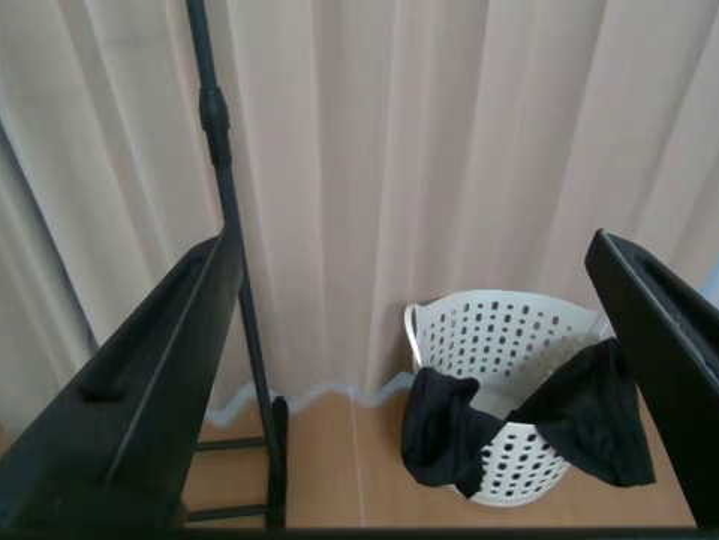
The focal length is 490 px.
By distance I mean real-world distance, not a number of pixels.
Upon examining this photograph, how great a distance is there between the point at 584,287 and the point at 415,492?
0.60m

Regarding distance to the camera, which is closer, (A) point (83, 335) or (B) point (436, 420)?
(B) point (436, 420)

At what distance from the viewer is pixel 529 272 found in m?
1.09

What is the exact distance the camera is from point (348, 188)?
935mm

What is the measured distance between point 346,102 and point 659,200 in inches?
25.96

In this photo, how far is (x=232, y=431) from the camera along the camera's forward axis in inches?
47.40

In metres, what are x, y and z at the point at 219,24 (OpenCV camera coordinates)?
(-0.203, -0.357, 0.720)

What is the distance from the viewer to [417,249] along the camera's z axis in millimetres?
1040

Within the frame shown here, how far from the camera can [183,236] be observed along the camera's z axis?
3.080ft

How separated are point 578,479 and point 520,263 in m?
0.51

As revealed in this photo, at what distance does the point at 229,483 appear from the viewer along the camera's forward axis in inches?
42.89

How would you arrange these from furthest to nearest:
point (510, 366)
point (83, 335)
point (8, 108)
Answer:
point (510, 366) > point (83, 335) > point (8, 108)

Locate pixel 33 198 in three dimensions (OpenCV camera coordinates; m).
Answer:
(-0.551, -0.121, 0.849)

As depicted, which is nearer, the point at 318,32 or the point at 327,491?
the point at 318,32

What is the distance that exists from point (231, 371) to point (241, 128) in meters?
0.64

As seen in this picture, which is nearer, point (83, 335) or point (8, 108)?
point (8, 108)

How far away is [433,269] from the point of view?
1.07 m

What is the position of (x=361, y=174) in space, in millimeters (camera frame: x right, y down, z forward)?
(6, -175, 903)

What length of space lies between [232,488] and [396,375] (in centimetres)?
47.2

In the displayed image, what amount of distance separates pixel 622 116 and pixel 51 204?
100.3 centimetres

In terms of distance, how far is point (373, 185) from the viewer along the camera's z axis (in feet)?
2.97

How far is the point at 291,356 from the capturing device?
115.9cm

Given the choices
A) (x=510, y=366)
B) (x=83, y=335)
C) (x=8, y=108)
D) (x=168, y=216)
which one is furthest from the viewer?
(x=510, y=366)
